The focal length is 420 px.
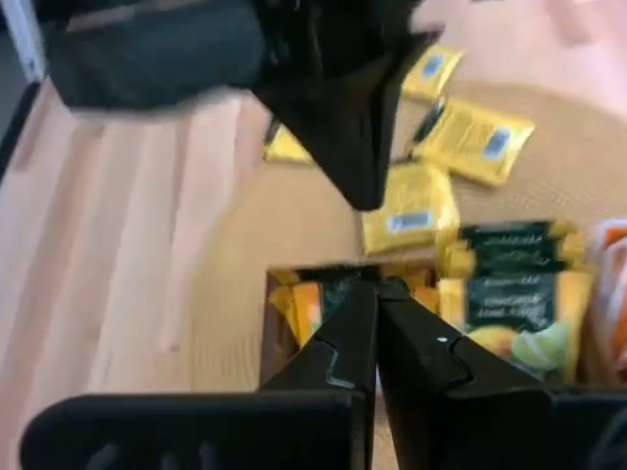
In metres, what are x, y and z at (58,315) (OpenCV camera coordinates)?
(-0.190, 0.060, 0.329)

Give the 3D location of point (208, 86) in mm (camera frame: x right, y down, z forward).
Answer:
(-24, -34, 100)

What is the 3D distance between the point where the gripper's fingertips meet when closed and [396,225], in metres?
0.189

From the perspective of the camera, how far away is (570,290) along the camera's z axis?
0.634 ft

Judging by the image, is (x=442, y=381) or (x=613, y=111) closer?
(x=442, y=381)

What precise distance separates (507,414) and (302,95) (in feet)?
0.459

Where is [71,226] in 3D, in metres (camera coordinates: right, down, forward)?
(-0.202, -0.007, 0.368)

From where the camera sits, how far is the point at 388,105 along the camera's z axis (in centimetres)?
17.1

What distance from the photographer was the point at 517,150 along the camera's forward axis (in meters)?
0.296

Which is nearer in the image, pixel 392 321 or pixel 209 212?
pixel 392 321

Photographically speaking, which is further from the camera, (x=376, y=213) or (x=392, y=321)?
(x=376, y=213)

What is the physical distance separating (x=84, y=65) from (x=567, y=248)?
0.200 m

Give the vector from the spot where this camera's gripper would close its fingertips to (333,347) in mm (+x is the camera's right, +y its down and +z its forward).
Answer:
(-14, 1, -38)

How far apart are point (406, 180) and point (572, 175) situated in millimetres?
114

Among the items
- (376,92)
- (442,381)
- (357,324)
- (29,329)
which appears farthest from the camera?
(29,329)

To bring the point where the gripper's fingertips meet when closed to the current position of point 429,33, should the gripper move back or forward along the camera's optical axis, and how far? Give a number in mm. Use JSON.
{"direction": "forward", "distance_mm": 52}

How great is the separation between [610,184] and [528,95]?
0.311ft

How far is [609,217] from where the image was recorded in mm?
262

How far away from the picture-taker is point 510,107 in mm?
320

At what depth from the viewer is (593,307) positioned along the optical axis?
0.648 ft

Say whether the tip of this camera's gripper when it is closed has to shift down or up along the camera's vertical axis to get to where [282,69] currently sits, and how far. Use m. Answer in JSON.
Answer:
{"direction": "up", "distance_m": 0.073}

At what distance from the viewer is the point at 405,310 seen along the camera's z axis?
0.086 m

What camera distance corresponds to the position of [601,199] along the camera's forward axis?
0.269m

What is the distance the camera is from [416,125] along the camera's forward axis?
1.087 ft

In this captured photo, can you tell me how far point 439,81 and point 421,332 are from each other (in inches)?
12.33

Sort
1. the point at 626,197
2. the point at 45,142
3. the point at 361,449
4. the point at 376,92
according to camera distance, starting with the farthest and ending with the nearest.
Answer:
the point at 45,142, the point at 626,197, the point at 376,92, the point at 361,449

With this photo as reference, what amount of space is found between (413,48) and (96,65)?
0.110m
